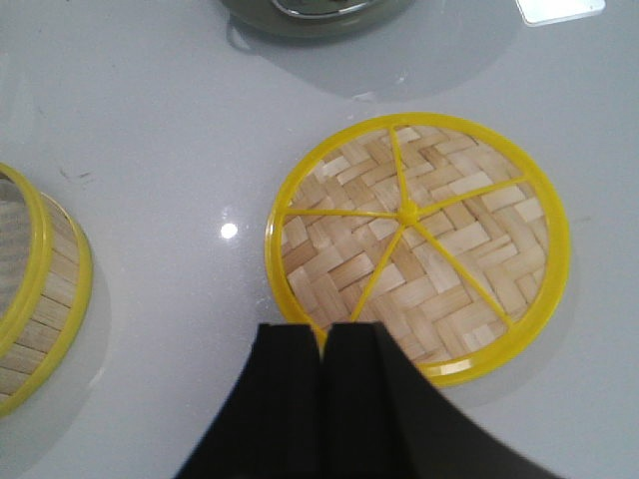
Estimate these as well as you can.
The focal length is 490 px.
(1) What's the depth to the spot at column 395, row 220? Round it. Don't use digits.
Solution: thirty-five centimetres
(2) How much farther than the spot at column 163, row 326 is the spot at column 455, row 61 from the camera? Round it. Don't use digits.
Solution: eight centimetres
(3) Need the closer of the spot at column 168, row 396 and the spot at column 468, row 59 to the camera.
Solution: the spot at column 168, row 396
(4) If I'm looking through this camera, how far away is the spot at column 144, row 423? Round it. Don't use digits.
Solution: thirty-five centimetres
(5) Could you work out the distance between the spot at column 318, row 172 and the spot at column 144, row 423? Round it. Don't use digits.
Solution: twenty-three centimetres
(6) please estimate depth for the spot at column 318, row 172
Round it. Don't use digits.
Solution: forty centimetres
